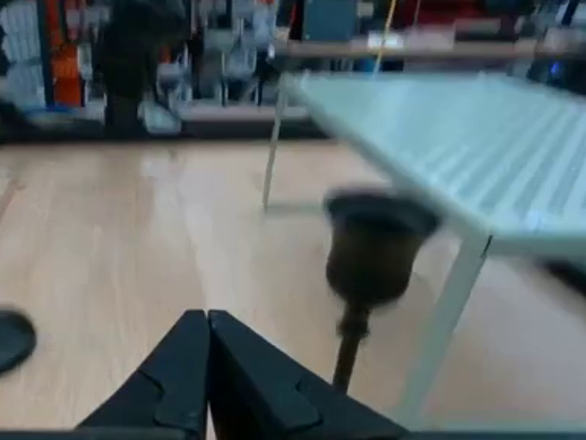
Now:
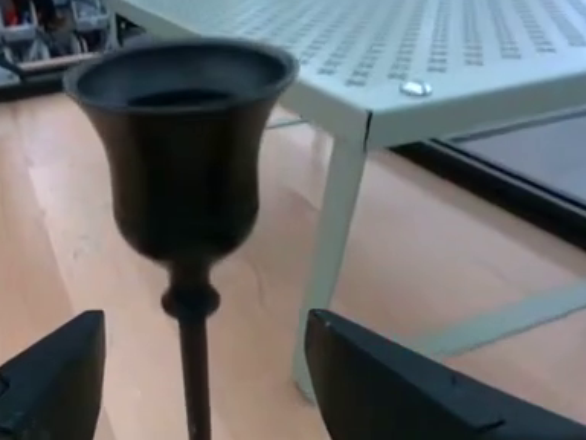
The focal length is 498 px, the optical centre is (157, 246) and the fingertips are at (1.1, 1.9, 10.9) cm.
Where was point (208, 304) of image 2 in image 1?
[362, 333]
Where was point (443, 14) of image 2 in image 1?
[582, 150]
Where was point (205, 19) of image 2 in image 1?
[368, 119]
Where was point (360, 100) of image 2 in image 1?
[485, 222]
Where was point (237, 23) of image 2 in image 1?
[395, 131]
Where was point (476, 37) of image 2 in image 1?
out of view
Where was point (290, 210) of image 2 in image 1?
[410, 288]
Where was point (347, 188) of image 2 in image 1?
[462, 289]
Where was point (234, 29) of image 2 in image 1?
[392, 138]
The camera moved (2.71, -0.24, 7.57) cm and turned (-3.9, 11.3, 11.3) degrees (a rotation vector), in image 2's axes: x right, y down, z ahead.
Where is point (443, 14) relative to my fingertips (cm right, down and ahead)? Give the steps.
In image 1: (582, 150)
Lens distortion: small
Without the rotation = (582, 150) rotated by (3.9, -11.3, -11.3) degrees = (416, 65)
Shift in y = 65 − 14 = 51 px
Pixels from centre = 65 − 246 = -181 px
Depth = (focal length × move down − pixels from centre × move ahead) / shift = (498 × (-0.24) − (-181) × 7.57) / 51 = (-119.52 − (-1370.17)) / 51 = 1250.65 / 51 = 24.5 cm
Right of the camera ≈ 14.3 cm
Down from the camera ≈ -11.5 cm
From the fingertips = (right, down, depth) − fingertips = (14.3, -11.5, 24.5) − (1.1, 1.9, 10.9) = (13.2, -13.4, 13.6) cm
Between the fingers? no
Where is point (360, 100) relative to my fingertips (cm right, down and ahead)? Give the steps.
In image 1: (485, 222)
Lens distortion: small
Without the rotation = (485, 222) rotated by (3.9, -11.3, -11.3) degrees = (349, 143)
Shift in y = 143 − 100 = 43 px
Pixels from centre = 143 − 246 = -103 px
Depth = (focal length × move down − pixels from centre × move ahead) / shift = (498 × (-0.24) − (-103) × 7.57) / 43 = (-119.52 − (-779.71)) / 43 = 660.19 / 43 = 15.4 cm
Right of the camera = (x − centre x) × depth / focal length = (360 − 157) × 15.4 / 498 = 6.3 cm
Down from the camera = (y − centre y) × depth / focal length = (100 − 246) × 15.4 / 498 = -4.5 cm
From the fingertips = (right, down, depth) − fingertips = (6.3, -4.5, 15.4) − (1.1, 1.9, 10.9) = (5.2, -6.4, 4.5) cm
Between the fingers? no
